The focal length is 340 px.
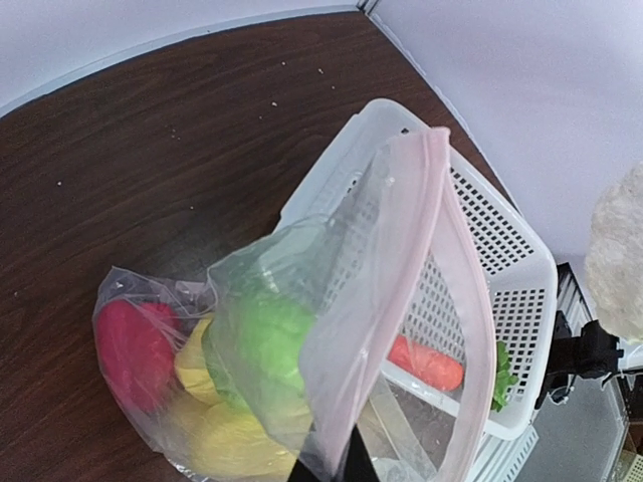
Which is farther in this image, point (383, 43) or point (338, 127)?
point (383, 43)

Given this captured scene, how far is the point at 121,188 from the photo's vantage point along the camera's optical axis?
11.94 inches

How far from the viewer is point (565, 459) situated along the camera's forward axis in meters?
0.463

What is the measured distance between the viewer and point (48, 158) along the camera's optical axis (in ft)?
0.895

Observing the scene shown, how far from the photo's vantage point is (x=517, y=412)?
0.315m

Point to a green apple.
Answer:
(263, 341)

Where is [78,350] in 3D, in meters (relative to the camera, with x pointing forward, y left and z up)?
(0.245, 0.233, -0.092)

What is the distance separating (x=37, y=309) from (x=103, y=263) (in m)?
0.085

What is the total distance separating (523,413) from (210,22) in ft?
2.217

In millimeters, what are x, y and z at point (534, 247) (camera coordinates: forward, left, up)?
(401, -277, 5)

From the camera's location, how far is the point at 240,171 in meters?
0.366

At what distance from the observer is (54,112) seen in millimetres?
285

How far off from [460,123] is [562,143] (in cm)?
20.1

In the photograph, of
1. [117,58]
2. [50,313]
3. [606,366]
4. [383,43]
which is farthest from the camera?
[383,43]

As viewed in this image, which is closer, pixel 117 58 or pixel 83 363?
pixel 83 363

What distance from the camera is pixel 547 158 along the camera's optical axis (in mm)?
524

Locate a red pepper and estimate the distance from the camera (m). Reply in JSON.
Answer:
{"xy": [136, 346], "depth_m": 0.227}

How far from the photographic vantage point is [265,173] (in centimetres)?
37.8

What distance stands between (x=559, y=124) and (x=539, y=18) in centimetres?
18.9

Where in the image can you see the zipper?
(430, 211)
